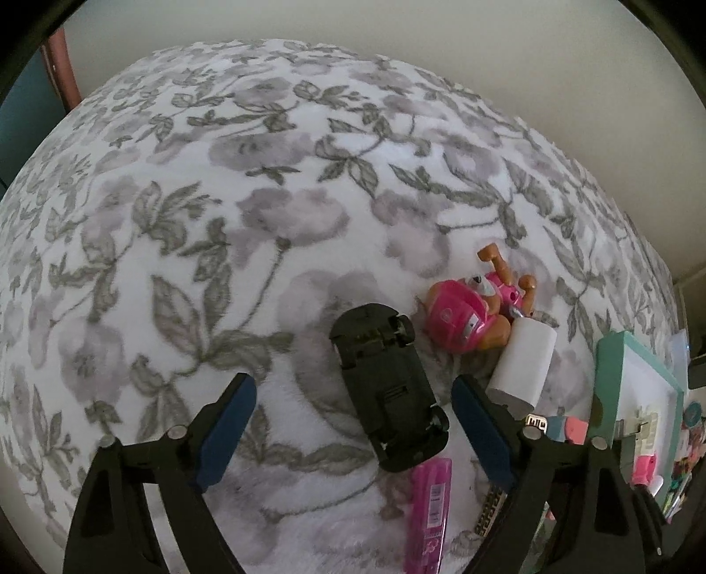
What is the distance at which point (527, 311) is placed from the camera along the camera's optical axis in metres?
0.130

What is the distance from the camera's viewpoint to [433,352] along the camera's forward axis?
13.6cm

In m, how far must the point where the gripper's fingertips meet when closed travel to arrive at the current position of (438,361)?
0.046

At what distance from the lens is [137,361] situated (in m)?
0.111

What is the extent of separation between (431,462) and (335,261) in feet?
0.379

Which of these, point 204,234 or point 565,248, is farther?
point 565,248

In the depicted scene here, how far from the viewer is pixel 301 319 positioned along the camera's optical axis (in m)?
0.132

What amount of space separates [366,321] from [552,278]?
0.517 feet

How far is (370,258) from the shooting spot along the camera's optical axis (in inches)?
5.83

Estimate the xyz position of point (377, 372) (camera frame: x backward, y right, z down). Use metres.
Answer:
(-0.107, 0.010, 0.028)

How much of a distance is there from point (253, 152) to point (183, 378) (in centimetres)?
15.0

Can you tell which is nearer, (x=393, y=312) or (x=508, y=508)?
(x=508, y=508)

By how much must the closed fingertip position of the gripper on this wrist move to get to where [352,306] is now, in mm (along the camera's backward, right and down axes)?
(-8, 1, -33)

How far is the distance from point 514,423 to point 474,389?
0.076ft

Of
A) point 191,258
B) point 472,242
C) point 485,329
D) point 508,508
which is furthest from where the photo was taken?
point 472,242

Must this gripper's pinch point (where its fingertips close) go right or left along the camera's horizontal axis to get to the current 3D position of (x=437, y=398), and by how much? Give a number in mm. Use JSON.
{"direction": "right", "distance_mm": 44}

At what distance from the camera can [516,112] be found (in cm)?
26.5

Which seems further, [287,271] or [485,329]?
[287,271]

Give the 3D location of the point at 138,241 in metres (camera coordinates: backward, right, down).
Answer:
(-0.132, -0.138, -0.040)

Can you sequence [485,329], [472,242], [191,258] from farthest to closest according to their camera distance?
1. [472,242]
2. [191,258]
3. [485,329]

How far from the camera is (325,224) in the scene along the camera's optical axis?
0.497ft

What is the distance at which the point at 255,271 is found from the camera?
5.39 inches

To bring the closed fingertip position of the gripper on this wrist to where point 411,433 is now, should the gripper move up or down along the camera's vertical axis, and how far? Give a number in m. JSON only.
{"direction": "down", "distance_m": 0.018}

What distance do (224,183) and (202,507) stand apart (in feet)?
0.568

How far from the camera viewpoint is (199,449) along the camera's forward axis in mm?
62

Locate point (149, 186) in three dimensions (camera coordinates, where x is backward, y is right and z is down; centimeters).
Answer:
(-14.5, -15.0, -8.6)

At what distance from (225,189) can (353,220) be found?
0.086m
